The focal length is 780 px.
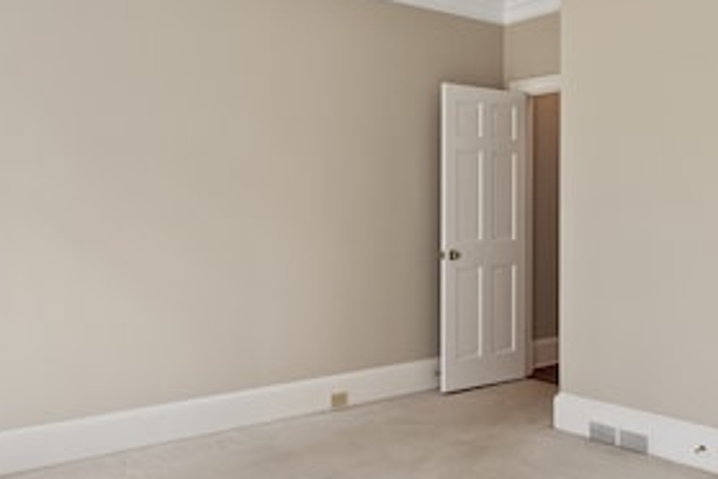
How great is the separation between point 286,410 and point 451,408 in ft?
3.42

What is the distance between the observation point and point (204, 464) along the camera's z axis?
3.91 m

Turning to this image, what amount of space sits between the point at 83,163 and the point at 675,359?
3161 mm

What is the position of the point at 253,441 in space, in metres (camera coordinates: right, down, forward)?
(-0.57, 1.09, 4.28)

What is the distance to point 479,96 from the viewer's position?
17.6ft

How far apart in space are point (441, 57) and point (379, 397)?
2366 millimetres

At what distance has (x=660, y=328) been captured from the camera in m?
4.01

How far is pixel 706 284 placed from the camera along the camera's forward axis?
150 inches

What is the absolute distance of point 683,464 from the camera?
387cm

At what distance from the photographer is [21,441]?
12.5 feet

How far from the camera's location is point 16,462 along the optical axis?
12.5 ft

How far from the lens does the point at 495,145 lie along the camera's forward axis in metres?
5.48

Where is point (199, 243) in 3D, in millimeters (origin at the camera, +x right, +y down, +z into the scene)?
(-894, 16, 4396)

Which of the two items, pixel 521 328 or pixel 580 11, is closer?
pixel 580 11

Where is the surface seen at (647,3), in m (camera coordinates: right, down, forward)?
(1.52, -1.24, 4.02)

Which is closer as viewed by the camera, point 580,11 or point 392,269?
point 580,11

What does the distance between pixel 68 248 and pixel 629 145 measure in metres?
2.98

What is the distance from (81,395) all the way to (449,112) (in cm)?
286

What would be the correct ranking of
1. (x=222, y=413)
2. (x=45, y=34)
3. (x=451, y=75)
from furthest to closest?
(x=451, y=75) → (x=222, y=413) → (x=45, y=34)

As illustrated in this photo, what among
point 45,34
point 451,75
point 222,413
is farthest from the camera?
point 451,75

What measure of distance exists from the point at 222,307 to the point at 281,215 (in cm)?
67

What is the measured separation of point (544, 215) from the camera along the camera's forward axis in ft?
21.2

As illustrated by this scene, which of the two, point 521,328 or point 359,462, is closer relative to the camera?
point 359,462
